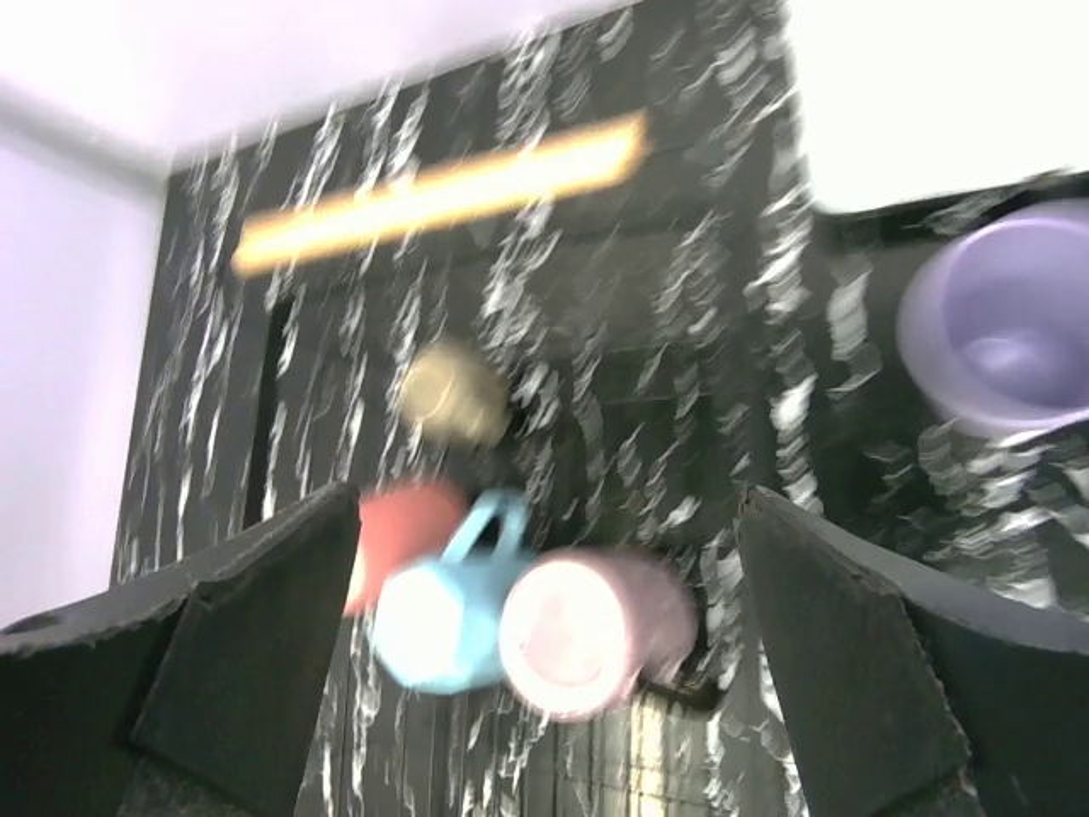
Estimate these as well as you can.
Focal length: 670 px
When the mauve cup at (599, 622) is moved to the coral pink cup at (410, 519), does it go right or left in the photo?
Left
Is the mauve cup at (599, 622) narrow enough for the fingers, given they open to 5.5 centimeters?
No
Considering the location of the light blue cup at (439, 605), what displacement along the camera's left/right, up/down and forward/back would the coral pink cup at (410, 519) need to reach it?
Right by 3.3 centimeters, then down by 3.4 centimeters, then back by 8.0 centimeters
